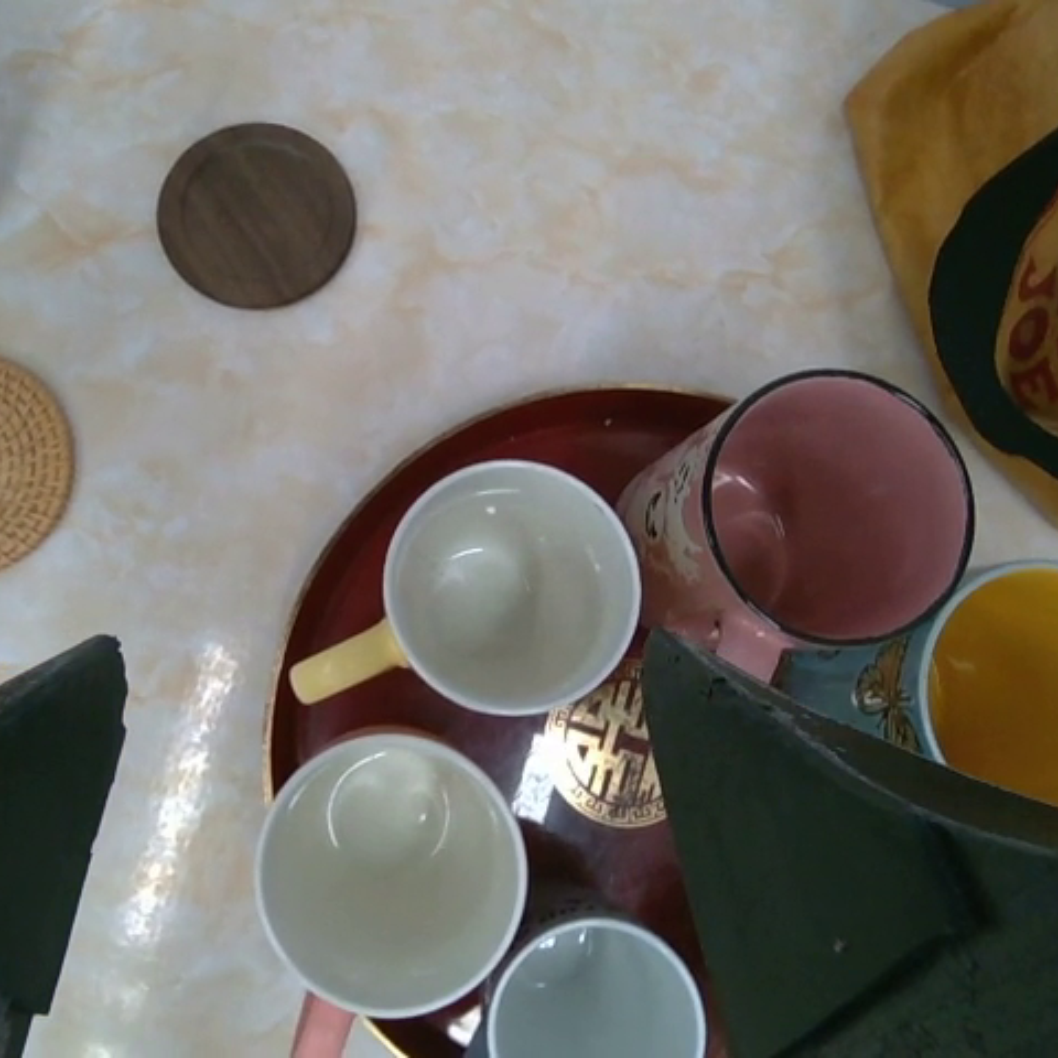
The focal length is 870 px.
- The arm nudges the tall pink cup located at x=812, y=519 directly toward the yellow-handled cup located at x=512, y=589. In which image direction does the tall pink cup located at x=812, y=519 move, left or right?
- Left
- Along the camera's left-right direction, which way would the yellow-handled cup located at x=512, y=589 have to move to get closer to the tall pink cup located at x=812, y=519: left or right?
- Right
